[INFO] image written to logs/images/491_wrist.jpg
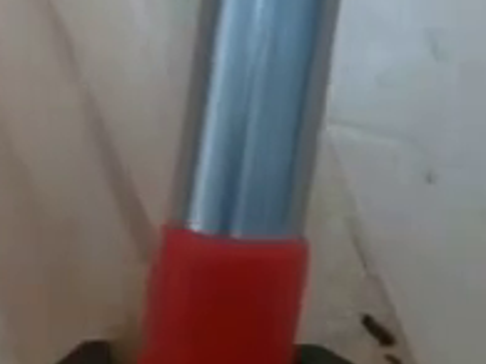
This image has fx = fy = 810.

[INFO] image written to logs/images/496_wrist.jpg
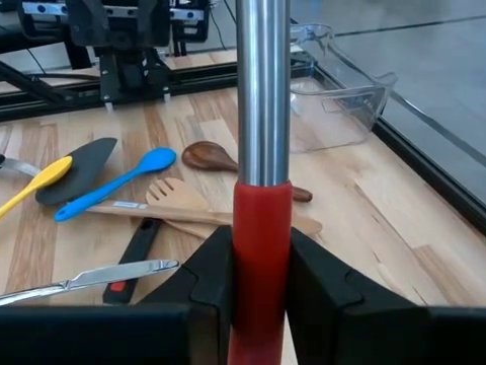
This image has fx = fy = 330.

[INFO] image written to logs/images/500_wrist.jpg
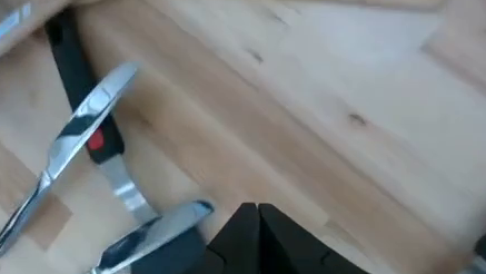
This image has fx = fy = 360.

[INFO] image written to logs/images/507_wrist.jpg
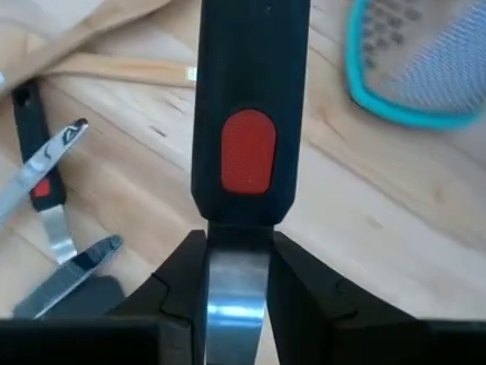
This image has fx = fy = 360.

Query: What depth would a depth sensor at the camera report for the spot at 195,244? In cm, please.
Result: 9.3
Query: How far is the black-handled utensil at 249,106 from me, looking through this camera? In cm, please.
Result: 7.9
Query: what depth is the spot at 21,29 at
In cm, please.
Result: 31.3
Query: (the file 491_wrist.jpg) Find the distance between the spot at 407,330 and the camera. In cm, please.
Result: 10.9
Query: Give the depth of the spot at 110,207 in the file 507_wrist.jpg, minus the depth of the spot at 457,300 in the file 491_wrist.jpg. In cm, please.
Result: 18.2
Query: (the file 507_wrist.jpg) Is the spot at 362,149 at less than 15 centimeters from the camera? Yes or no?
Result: no
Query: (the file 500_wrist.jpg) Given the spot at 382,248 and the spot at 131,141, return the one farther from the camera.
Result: spot at 131,141
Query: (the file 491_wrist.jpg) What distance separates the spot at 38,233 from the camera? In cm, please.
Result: 10.6
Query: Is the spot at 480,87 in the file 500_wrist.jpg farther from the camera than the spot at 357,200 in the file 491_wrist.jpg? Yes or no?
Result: yes
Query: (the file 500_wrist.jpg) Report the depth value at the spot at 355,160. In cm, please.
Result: 23.0
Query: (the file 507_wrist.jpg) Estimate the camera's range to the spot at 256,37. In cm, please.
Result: 7.7
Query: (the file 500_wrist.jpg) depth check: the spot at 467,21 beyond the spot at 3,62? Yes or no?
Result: no
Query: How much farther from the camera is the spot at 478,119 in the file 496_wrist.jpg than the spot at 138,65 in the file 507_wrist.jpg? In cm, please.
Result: 195.7
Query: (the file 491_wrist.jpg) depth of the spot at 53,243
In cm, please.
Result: 10.6
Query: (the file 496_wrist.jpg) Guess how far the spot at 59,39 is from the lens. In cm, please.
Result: 33.5
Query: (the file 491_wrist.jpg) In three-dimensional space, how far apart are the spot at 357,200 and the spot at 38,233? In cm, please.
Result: 4.2
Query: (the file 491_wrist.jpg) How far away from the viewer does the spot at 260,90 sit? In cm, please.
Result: 9.2
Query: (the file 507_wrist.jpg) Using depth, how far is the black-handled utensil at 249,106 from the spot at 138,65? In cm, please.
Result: 26.9
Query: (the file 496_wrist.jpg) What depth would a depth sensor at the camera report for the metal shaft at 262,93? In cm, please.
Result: 8.1
